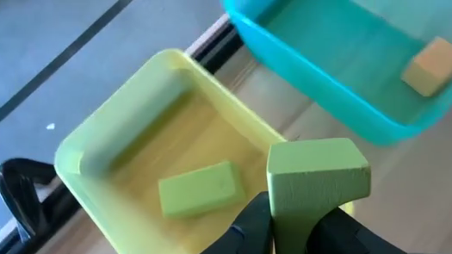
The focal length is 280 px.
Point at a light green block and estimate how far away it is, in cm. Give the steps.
Position in the image: (206, 189)
Edge pixels: (161, 202), (239, 179)
Size in the image = √((239 - 161)² + (202 - 179)²) = 81 px
Real size ≈ 6.3 cm
Distance from the camera = focal length · real size / size in the image = 280 · 6.3 / 81 = 21.8 cm
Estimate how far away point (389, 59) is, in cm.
25.2
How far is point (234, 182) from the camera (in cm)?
21.3
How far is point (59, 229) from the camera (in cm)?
25.2
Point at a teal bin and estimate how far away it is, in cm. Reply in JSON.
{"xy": [340, 46], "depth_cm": 26.3}
